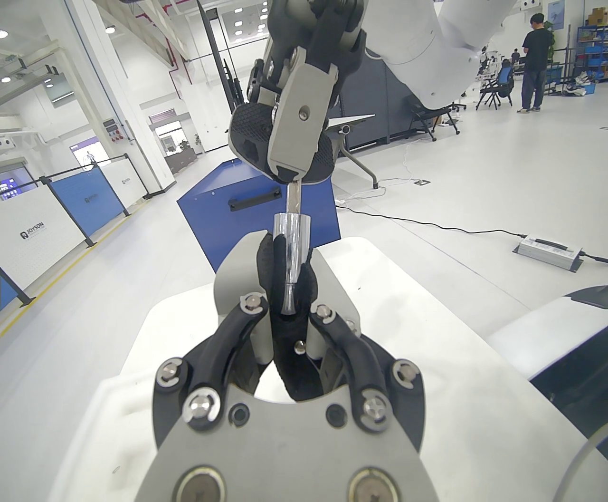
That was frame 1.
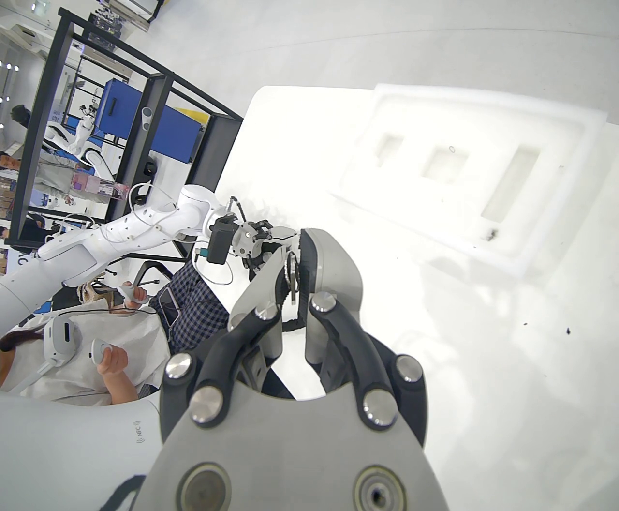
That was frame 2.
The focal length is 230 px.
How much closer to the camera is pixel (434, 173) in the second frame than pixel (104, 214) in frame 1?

3.76m

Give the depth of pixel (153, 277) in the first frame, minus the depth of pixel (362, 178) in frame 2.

1.69m

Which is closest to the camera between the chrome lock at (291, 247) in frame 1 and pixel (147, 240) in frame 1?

The chrome lock at (291, 247) in frame 1

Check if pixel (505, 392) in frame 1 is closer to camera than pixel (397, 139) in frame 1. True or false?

True

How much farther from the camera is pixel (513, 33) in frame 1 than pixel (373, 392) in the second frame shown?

4.30m

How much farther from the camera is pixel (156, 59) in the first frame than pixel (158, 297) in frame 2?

4.32m

